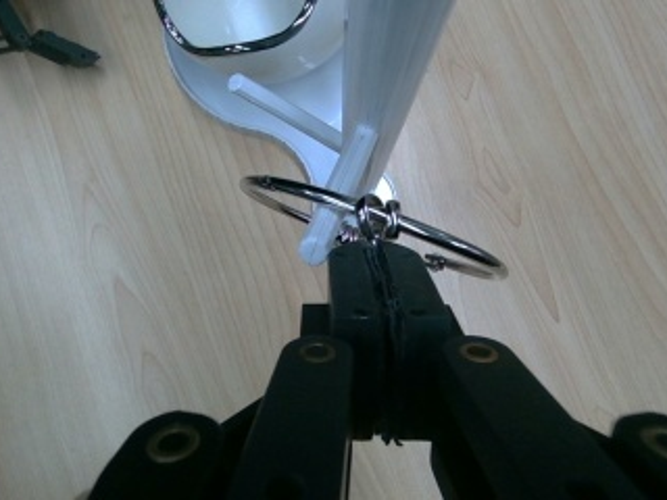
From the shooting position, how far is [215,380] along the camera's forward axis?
312mm

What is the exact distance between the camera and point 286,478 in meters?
0.049

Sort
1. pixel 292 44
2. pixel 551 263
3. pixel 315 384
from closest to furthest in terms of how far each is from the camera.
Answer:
pixel 315 384, pixel 292 44, pixel 551 263

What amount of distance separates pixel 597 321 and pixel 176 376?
0.964ft

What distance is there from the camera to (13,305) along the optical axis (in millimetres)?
317

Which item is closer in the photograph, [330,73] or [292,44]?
[292,44]

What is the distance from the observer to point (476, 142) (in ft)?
1.054

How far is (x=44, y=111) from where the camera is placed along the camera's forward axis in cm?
32.6

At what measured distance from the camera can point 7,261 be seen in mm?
319

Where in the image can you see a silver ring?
[457,248]

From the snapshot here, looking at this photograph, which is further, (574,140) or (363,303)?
(574,140)

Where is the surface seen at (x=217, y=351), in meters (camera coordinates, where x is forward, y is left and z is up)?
(0.314, 0.080, -0.070)

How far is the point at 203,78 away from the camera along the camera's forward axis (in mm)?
318

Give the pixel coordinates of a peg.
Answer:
(326, 234)

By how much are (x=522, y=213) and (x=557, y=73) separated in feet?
0.344

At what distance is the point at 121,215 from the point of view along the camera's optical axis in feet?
1.051

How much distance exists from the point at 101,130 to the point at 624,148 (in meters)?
0.374

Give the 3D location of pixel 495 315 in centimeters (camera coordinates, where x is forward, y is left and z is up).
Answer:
(31.4, -11.2, -4.5)

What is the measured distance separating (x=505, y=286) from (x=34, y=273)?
331 mm
